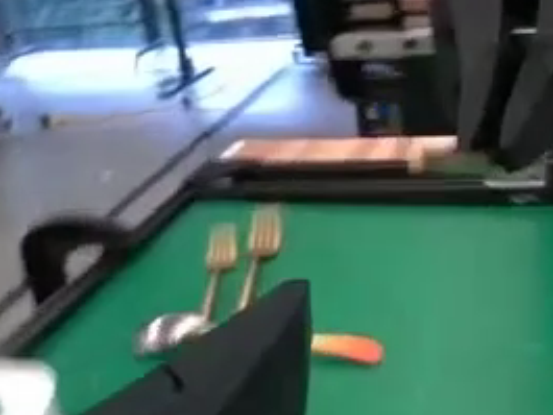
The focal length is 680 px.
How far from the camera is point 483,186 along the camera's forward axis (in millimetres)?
577

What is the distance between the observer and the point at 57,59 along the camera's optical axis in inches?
209.89

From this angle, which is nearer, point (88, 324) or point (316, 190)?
point (88, 324)

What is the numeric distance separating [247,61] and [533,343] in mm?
4866

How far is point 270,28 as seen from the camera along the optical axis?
4953 millimetres

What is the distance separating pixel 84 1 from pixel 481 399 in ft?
17.26

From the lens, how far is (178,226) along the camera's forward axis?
0.63 metres

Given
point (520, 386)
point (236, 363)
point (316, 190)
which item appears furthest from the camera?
point (316, 190)

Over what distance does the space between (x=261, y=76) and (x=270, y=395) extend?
477.0 centimetres

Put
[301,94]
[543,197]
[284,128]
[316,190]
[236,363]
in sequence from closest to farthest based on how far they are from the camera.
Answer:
[236,363]
[543,197]
[316,190]
[284,128]
[301,94]

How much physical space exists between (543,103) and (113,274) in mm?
431

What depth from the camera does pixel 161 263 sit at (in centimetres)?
56.6

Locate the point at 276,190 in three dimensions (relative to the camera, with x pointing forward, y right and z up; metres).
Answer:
(0.648, 0.002, 0.016)

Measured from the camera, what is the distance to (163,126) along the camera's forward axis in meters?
4.05

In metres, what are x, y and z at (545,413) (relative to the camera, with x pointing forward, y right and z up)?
(0.339, 0.141, -0.109)

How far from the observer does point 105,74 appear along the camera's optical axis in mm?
5245

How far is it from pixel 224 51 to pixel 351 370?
4847 millimetres

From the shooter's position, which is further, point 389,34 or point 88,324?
point 88,324

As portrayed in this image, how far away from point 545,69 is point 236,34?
4.98 meters

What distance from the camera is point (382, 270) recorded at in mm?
503

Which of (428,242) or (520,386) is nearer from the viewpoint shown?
(520,386)

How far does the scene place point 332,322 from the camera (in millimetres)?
451

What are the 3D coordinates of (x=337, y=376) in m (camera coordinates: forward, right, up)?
(0.401, 0.037, -0.100)
